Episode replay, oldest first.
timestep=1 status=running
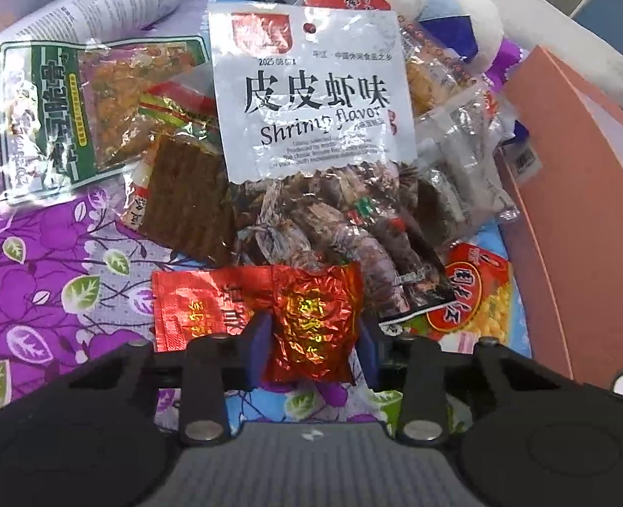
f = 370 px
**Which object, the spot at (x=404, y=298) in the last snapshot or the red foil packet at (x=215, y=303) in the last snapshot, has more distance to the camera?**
the spot at (x=404, y=298) in the last snapshot

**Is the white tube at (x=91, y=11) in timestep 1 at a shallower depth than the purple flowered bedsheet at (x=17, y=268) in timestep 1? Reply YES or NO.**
NO

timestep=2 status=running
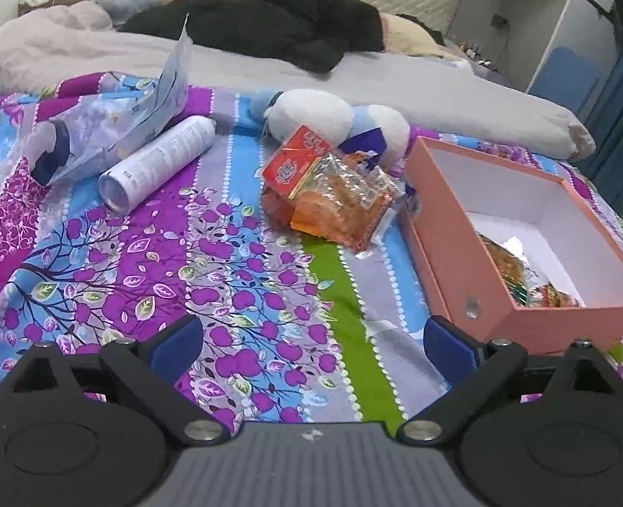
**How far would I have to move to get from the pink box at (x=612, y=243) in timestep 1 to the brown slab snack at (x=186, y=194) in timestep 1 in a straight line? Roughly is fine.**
252 mm

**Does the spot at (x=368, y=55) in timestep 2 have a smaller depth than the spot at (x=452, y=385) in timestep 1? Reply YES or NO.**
NO

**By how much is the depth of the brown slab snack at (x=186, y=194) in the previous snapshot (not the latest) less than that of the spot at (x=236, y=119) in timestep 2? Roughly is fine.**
403 mm

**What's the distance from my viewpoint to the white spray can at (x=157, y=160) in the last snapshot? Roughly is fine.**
434 mm

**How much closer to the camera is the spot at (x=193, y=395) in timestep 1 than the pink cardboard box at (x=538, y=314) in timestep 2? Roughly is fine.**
228 mm

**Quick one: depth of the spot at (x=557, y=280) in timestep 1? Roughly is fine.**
219 mm

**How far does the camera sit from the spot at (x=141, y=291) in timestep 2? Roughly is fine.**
339 mm

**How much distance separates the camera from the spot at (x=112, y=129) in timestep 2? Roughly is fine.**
441 mm

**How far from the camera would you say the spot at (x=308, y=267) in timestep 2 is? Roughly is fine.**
440 mm

